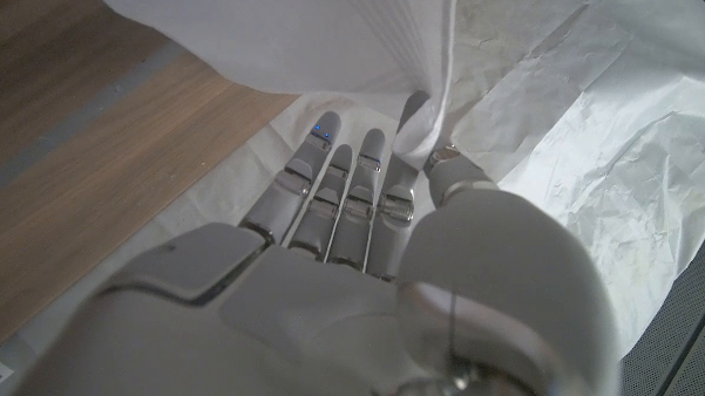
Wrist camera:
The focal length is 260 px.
Estimate how far point x=643, y=62 lies from point x=594, y=53 in the physical scene. 11.4cm
Give the depth of point x=92, y=16 relative to the camera. 17.6cm
camera to point x=192, y=67 distance pls 26.8cm
Tell me how far it is between point x=92, y=16 and point x=596, y=59. 77.0cm
I'd like the distance from the camera to point x=596, y=59. 52.3cm
